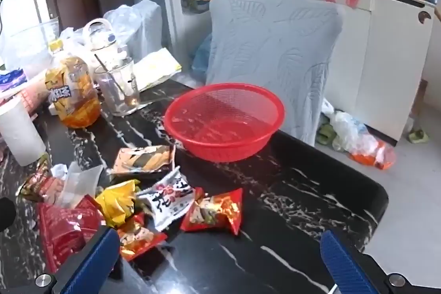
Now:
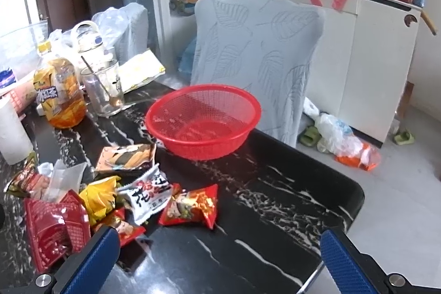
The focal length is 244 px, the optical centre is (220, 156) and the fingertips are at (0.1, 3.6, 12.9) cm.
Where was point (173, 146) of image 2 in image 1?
[194, 147]
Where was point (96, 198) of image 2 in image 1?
[114, 204]
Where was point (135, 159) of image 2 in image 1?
[154, 161]
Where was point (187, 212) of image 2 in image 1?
[212, 218]
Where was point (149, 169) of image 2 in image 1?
[169, 172]
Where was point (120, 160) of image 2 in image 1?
[138, 162]
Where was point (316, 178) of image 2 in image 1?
[341, 181]
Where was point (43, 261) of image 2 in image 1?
[57, 268]
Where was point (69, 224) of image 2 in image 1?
[86, 231]
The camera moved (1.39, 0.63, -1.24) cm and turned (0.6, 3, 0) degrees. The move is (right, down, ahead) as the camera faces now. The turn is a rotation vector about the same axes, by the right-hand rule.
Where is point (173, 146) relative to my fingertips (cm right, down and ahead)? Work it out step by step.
In image 1: (194, 147)
Lens distortion: small
With the camera's turn undone = (194, 147) rotated by (-0.6, -3, 0) degrees = (181, 150)
Parallax in x = 181 - 173 = 8 px, too small to triangulate
Estimated depth ≈ 33.4 cm
Right of the camera = (x - centre x) × depth / focal length = (173 - 220) × 33.4 / 244 = -6.4 cm
Down from the camera = (y - centre y) × depth / focal length = (146 - 156) × 33.4 / 244 = -1.4 cm
From the fingertips = (right, down, depth) - fingertips = (-6.4, -1.4, 33.4) - (0.1, 3.6, 12.9) = (-6.5, -5.0, 20.5) cm
Between the fingers? no
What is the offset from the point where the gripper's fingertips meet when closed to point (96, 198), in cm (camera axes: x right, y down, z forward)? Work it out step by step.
In image 1: (114, 204)
Lens distortion: too large to triangulate
Estimated depth ≈ 25.8 cm
Right of the camera ≈ -14.6 cm
Down from the camera ≈ 4.9 cm
From the fingertips = (right, down, depth) - fingertips = (-14.6, 4.9, 25.8) - (0.1, 3.6, 12.9) = (-14.7, 1.3, 12.9) cm
Between the fingers? no
